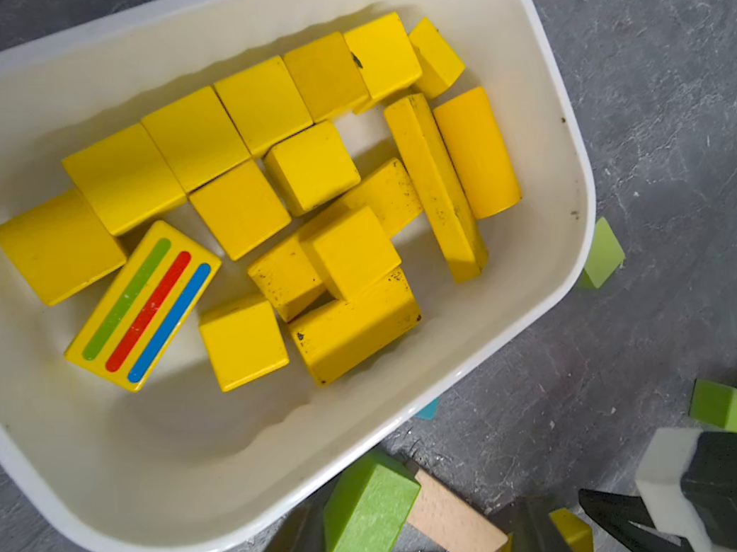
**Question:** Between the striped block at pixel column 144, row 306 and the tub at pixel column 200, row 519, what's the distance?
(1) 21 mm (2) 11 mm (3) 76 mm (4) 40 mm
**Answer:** (3)

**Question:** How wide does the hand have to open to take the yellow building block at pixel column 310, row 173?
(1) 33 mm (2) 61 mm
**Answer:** (1)

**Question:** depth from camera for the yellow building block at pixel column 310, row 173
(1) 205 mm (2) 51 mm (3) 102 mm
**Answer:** (1)

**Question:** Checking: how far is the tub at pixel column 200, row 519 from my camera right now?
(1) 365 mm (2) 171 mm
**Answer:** (2)

